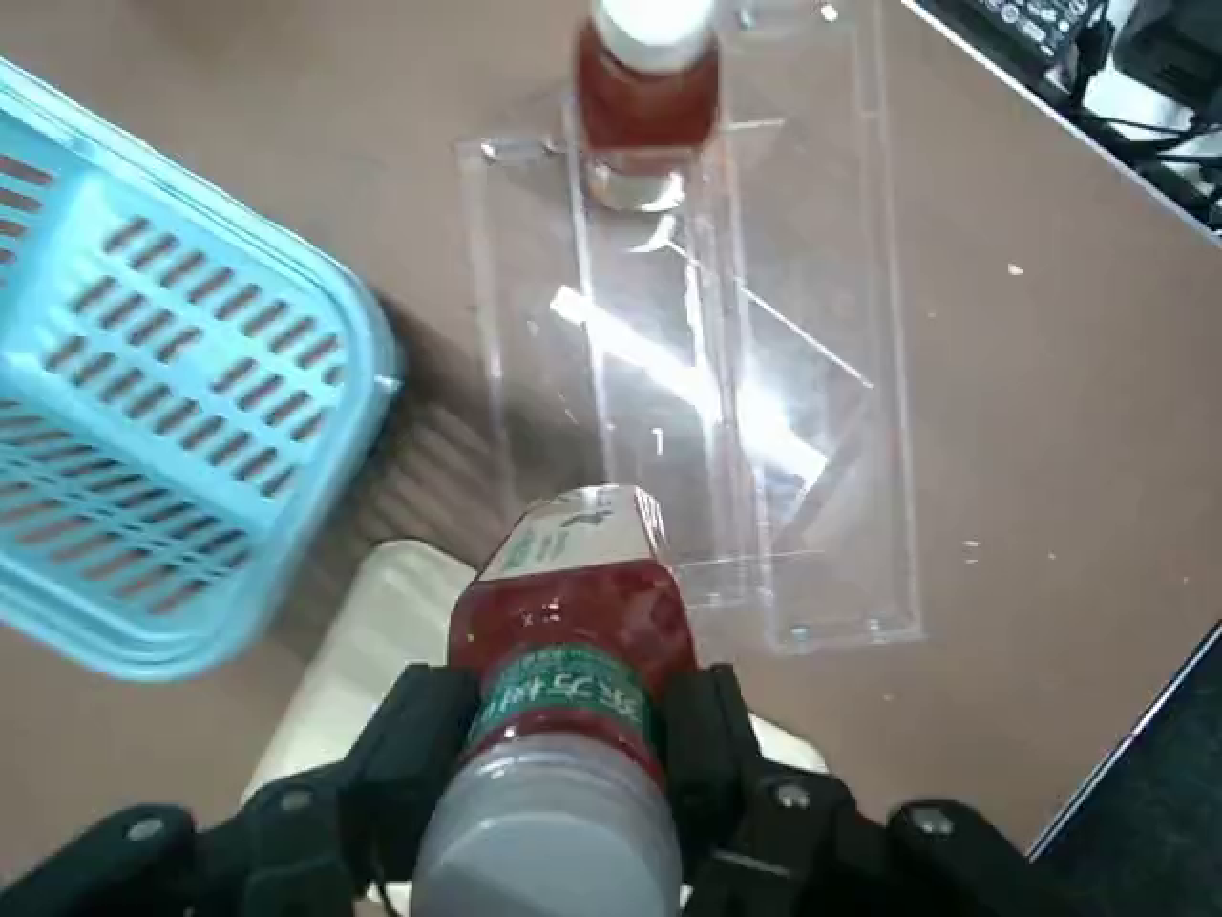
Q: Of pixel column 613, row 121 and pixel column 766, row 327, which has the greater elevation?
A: Pixel column 613, row 121.
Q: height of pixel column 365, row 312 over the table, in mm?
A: About 177 mm.
